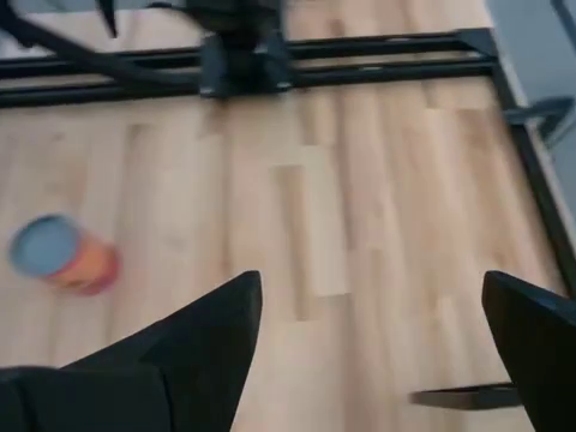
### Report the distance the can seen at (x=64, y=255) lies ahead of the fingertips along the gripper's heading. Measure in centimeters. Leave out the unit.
24.0

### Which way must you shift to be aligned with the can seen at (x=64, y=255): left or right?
left

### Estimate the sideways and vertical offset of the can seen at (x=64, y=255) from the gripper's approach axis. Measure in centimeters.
27.8 left, 10.8 down

